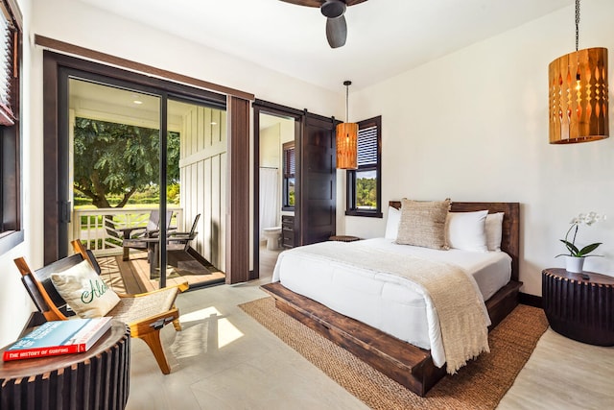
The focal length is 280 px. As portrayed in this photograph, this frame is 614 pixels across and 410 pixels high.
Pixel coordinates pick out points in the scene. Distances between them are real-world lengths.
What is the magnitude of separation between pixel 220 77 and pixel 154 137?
1.13 metres

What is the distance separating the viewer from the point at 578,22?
2.57 metres

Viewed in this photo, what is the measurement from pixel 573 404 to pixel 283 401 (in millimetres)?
1630

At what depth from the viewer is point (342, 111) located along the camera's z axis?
505 centimetres

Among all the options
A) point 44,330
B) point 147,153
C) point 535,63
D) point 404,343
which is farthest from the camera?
point 147,153

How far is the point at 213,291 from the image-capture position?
3410 mm

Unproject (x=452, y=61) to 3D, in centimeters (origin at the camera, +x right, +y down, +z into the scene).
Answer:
(190, -187, 360)

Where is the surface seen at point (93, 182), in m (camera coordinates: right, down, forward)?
(-2.62, -0.27, 3.38)

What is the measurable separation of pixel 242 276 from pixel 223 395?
6.95ft

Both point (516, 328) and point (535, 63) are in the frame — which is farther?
point (535, 63)

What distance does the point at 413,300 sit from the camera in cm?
170

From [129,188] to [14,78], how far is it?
1.86 meters

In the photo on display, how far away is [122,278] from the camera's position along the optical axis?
360 centimetres

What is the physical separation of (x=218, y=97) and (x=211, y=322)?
267 centimetres

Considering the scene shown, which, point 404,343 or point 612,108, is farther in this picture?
point 612,108

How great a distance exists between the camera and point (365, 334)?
184 cm

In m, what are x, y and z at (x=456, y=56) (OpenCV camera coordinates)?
(1.93, -1.92, 3.56)

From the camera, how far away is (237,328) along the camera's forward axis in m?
2.46

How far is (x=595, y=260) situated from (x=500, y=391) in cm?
192

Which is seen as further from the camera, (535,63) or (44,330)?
(535,63)

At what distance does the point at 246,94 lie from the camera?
368cm

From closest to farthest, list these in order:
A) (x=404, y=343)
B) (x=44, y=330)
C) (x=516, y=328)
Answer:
(x=44, y=330)
(x=404, y=343)
(x=516, y=328)

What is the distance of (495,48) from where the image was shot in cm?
321
